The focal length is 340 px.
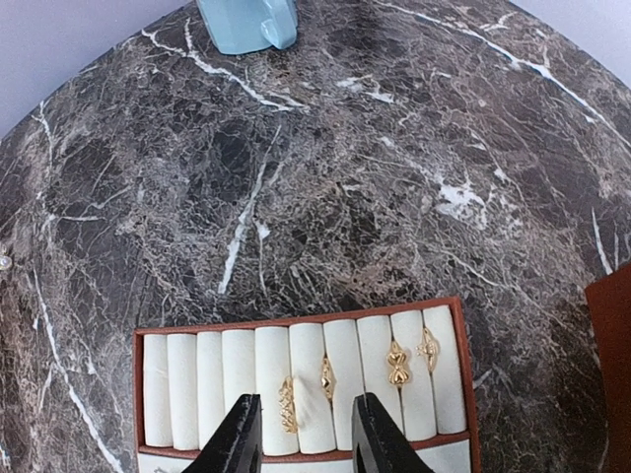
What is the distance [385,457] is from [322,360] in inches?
2.93

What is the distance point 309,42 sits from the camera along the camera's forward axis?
0.26m

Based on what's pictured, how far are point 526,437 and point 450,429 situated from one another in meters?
0.05

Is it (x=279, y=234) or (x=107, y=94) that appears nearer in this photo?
(x=279, y=234)

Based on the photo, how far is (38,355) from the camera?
0.18 m

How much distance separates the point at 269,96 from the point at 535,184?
19.2cm

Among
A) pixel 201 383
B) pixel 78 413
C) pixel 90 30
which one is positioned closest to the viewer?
pixel 201 383

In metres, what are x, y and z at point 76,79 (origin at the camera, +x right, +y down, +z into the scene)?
(-0.283, -0.195, 0.319)

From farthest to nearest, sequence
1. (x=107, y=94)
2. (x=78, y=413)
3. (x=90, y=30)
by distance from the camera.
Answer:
(x=90, y=30), (x=107, y=94), (x=78, y=413)

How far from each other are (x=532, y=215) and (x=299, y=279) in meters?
0.14

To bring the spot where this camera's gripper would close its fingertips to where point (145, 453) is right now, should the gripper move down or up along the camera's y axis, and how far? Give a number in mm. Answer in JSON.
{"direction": "down", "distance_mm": 49}

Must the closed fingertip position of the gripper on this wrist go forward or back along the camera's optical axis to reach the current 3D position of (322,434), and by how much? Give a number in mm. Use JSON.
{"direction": "forward", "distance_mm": 27}

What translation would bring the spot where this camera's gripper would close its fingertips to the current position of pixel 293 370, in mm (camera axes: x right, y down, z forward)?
(-6, 3, 40)

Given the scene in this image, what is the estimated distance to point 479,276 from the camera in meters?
0.16

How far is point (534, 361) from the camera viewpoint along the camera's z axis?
0.443 ft

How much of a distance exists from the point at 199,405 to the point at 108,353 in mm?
82

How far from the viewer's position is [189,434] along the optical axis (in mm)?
128

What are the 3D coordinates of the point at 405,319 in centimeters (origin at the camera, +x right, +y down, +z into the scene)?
(4.2, 3.4, 13.5)

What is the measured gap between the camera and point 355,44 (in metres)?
0.25

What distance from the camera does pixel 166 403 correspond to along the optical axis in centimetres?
13.6

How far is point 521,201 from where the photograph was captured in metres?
0.17

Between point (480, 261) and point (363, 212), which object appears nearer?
point (480, 261)

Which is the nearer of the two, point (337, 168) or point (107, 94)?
point (337, 168)

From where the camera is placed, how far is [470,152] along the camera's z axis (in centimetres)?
18.8

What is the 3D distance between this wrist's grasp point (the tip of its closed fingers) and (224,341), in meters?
0.06

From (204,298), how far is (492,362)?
15.4 cm

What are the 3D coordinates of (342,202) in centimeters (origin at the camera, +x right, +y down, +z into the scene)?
(2.0, -2.0, 18.8)
